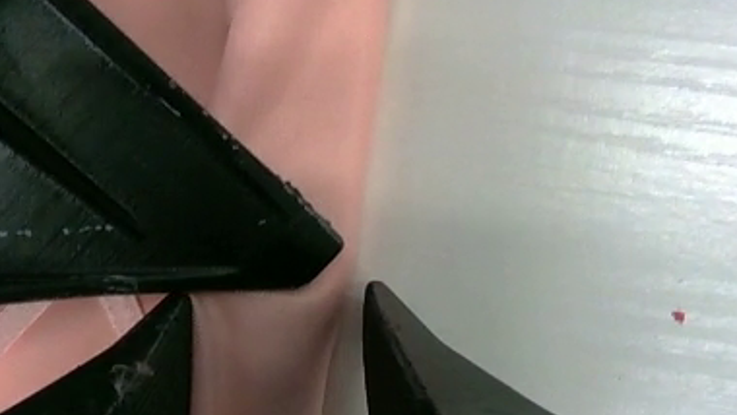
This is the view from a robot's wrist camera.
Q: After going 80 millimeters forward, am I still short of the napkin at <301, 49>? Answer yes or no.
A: no
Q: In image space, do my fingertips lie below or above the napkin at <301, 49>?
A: below
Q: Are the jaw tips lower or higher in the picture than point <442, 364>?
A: higher
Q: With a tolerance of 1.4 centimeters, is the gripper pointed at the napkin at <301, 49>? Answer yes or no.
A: no
